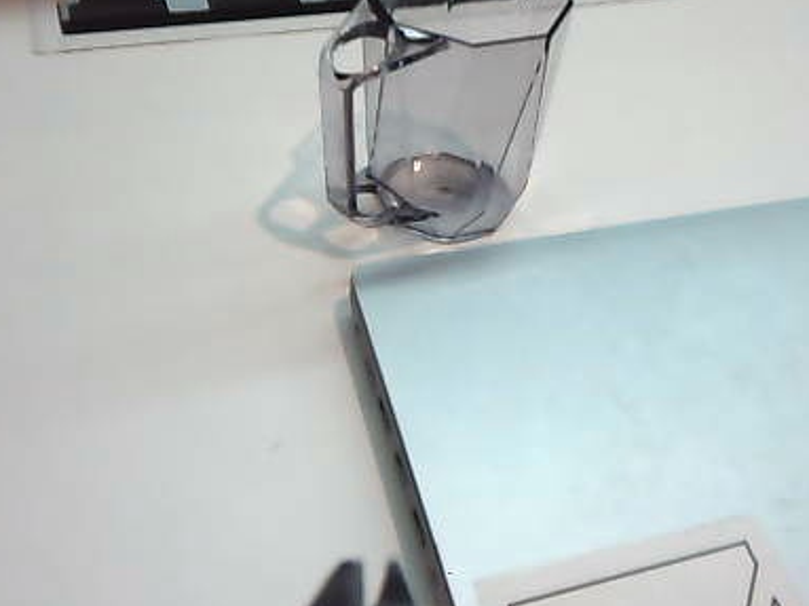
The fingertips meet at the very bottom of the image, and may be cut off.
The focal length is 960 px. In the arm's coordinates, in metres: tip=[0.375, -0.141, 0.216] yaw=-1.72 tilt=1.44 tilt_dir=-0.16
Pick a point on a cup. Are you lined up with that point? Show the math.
Cup: at (444, 93)
Where the gripper would land if lowered straight down: below the image
Offset right in the image ≈ 0.005 m
Offset up in the image ≈ 0.258 m
Image right, in the arm's axes = (cos(yaw), sin(yaw)) = (cos(-1.72), sin(-1.72)) = (-0.149, -0.989)
Image up, in the arm's axes = (-sin(yaw), cos(yaw)) = (0.989, -0.149)
Move = offset right · image right + offset up · image up = 0.005 · (-0.149, -0.989) + 0.258 · (0.989, -0.149) = (0.254, -0.043) m
Goal = tip + move = (0.375, -0.141) + (0.254, -0.043) = (0.629, -0.184) m
Distance to move = √(0.254² + (-0.043)²) = 0.258 m
Lined up (within 0.02 m)? 0.258 ≥ 0.02, so no
